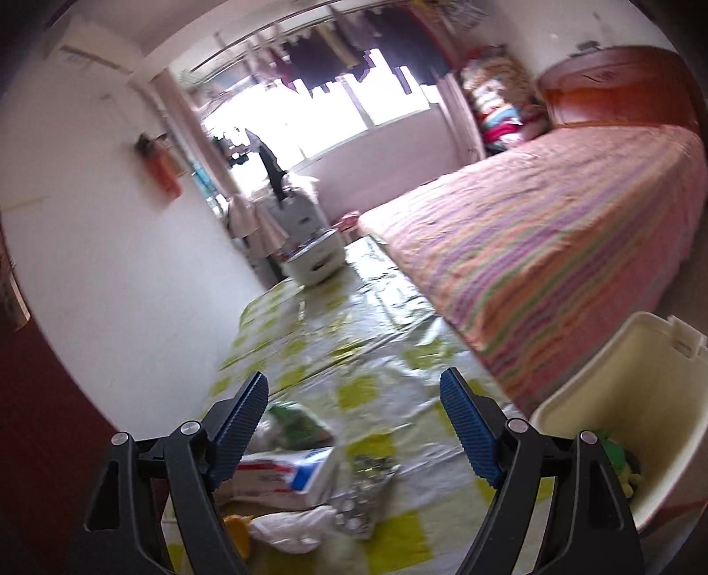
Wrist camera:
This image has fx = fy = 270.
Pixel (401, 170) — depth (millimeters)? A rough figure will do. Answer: 2529 mm.
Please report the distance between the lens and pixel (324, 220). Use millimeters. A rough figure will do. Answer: 2225 mm.
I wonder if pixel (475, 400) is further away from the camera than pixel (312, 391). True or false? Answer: False.
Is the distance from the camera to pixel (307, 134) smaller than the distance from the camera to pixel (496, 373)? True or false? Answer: False.
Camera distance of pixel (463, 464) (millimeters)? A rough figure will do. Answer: 195 mm.
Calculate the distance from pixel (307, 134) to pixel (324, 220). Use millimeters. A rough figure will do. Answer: 984 mm.
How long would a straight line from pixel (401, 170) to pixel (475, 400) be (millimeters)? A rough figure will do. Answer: 2831 mm.
